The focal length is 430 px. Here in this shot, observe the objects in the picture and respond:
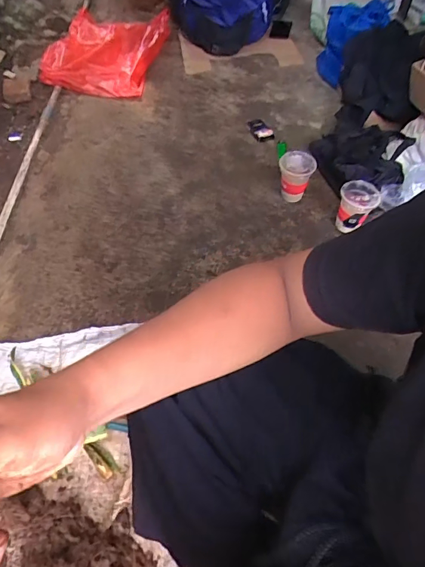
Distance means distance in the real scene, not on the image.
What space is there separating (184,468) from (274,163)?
3.302ft

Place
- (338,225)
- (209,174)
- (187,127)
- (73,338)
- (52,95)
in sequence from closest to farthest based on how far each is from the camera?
1. (73,338)
2. (338,225)
3. (209,174)
4. (187,127)
5. (52,95)

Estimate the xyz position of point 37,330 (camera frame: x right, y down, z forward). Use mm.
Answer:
(-380, 102, 938)

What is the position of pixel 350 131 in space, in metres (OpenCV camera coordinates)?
(0.433, -0.476, 1.354)

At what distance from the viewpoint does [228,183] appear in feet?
3.957

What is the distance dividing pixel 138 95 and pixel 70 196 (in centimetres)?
57.8

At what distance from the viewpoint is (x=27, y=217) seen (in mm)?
1175

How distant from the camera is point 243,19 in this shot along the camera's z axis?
5.818ft

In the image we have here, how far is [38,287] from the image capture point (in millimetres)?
1014

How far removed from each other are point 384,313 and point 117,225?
2.968ft

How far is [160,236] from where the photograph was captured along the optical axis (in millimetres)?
1100

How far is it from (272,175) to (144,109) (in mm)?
564

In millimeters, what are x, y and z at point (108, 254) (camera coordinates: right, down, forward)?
(-261, -73, 1085)

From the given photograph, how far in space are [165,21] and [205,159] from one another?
90.9 cm

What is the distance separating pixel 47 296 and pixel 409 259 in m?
0.857

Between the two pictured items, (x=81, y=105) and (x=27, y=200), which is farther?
(x=81, y=105)

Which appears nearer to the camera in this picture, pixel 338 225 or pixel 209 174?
pixel 338 225

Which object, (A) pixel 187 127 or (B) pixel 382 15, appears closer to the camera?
(A) pixel 187 127

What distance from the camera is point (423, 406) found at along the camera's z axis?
340 millimetres

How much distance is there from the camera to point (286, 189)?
118.0 cm

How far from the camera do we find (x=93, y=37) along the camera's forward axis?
163.7 centimetres

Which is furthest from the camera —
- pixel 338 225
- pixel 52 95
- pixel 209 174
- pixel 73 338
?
pixel 52 95

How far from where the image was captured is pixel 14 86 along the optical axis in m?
1.524
